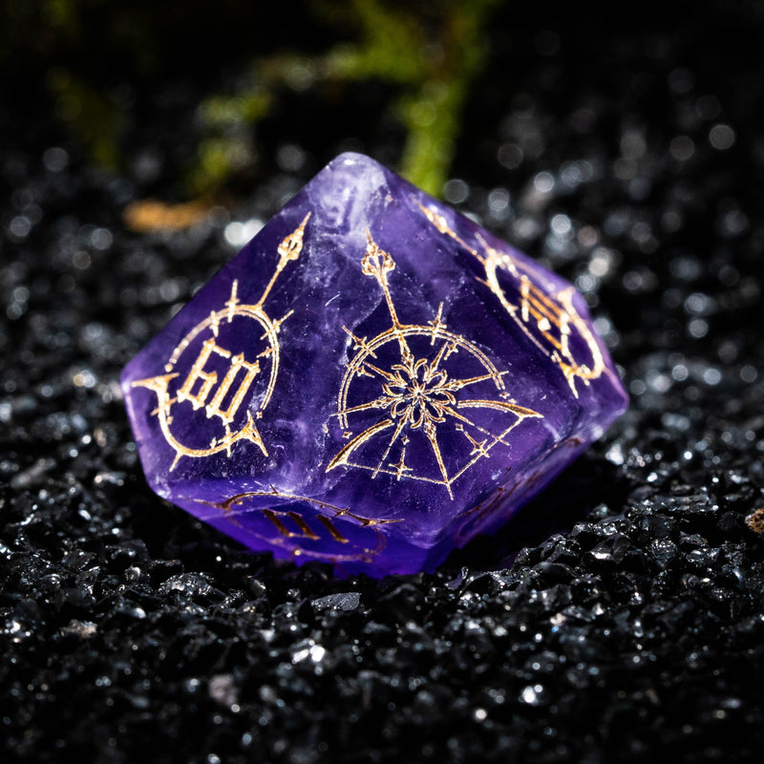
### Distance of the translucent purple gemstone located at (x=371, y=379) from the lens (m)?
0.042

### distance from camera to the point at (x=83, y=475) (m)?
0.051

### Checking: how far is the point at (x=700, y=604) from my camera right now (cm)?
4.2

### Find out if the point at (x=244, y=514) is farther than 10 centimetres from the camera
no

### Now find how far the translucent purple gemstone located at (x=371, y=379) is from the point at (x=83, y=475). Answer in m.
0.016

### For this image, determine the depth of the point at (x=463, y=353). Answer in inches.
1.7

